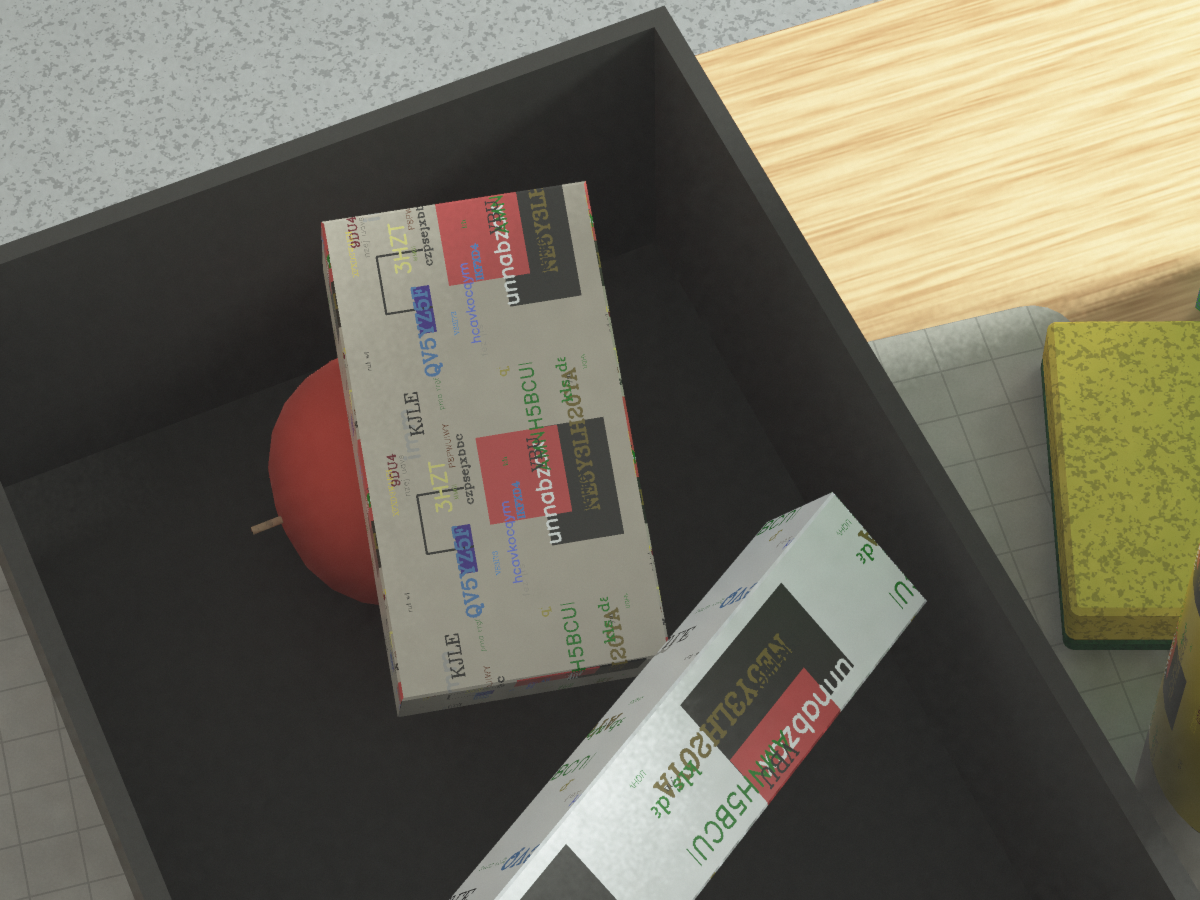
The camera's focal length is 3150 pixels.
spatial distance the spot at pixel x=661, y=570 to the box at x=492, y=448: 14.9 centimeters
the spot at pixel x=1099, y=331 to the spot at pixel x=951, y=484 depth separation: 14.2 centimeters
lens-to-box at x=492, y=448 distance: 90.7 centimeters
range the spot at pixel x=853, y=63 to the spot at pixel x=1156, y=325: 17.0 centimeters
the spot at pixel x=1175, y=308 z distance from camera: 109.9 centimeters
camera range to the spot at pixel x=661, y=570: 104.0 centimeters
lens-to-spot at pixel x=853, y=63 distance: 116.1 centimeters
